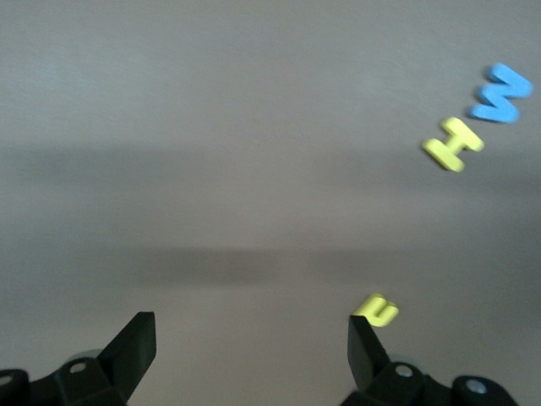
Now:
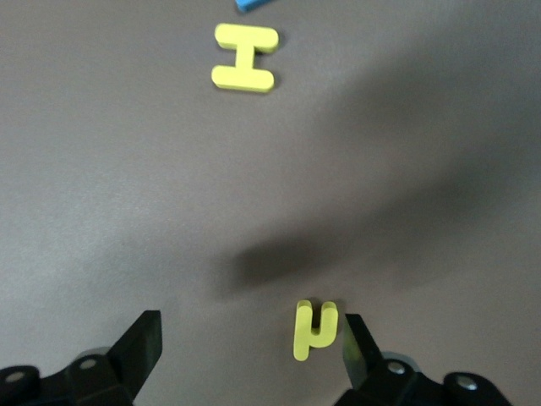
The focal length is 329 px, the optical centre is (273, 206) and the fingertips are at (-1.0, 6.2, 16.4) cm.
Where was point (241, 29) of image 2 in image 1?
[465, 128]
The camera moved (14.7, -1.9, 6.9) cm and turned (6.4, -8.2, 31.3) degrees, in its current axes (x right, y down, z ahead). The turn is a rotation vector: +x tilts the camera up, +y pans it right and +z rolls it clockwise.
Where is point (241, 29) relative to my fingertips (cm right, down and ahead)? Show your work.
In image 1: (465, 128)
Lens distortion: small
Corrected for the turn = (465, 128) rotated by (-6.4, 8.2, -31.3) degrees = (458, 55)
Disparity in x = 458 − 241 = 217 px
Pixels from centre = 458 − 273 = 185 px
Depth = (focal length × move right − pixels from centre × move ahead) ÷ disparity = (329 × 14.7 − 185 × 6.9) ÷ 217 = (4836.3 − 1276.5) ÷ 217 = 3559.8 ÷ 217 = 16.4 cm
Right of the camera = (x − centre x) × depth ÷ focal length = (241 − 273) × 16.4 ÷ 329 = -1.6 cm
Down from the camera = (y − centre y) × depth ÷ focal length = (29 − 206) × 16.4 ÷ 329 = -8.8 cm
Offset = (right, down, depth) − fingertips = (-1.6, -8.8, 16.4) − (-1.0, 6.2, 16.4) = (-0.6, -15.0, 0.0) cm
If I closed now, would that point be between the fingertips? no
